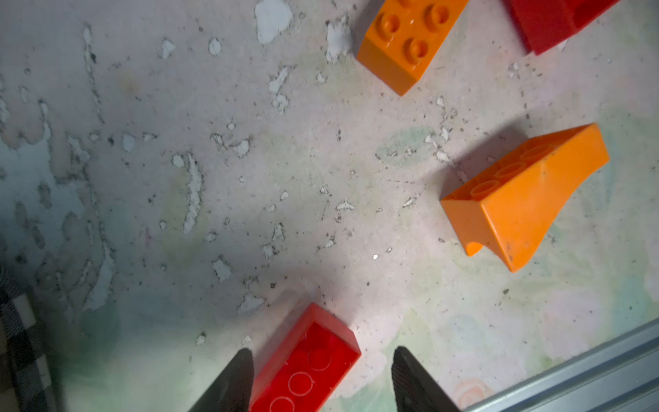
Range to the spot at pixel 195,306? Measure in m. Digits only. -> 0.129
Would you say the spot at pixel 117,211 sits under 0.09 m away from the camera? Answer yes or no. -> no
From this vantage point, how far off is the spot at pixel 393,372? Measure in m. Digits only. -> 0.091
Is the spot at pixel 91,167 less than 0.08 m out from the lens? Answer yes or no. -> no
